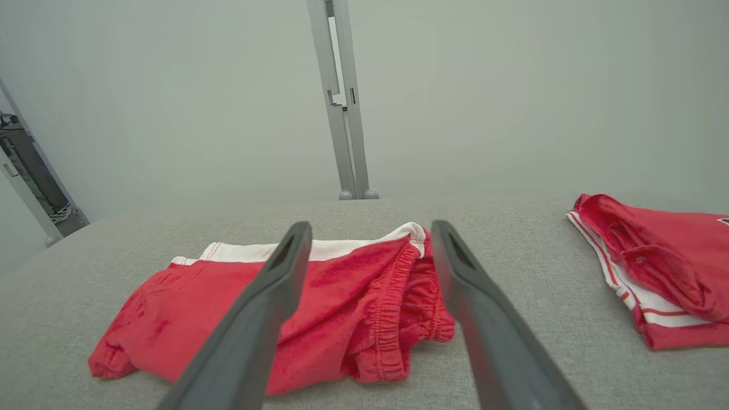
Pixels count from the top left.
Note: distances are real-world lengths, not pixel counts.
So how far is the point at 533,144 from the point at 427,45? A rough figure will do.
Answer: Estimated: 327 mm.
Give me the depth of the point at 73,137. A rough figure will do.
Answer: Its depth is about 865 mm.
How much distance lies between the point at 344,99 and the point at 73,137, point to point? A rough figure will do.
Answer: Just about 860 mm.
Using depth, how far is the point at 664,365 from the point at 96,205? A rough figure will do.
Answer: About 1390 mm.
Checking: how far is the point at 533,144 from my camera right now? A rough figure will do.
Answer: Maybe 685 mm.
the depth at the point at 60,84? A rough figure will do.
Answer: Roughly 781 mm from the viewpoint.
Which is nearer in depth, the point at 96,205 or the point at 427,45?
Answer: The point at 427,45 is closer.
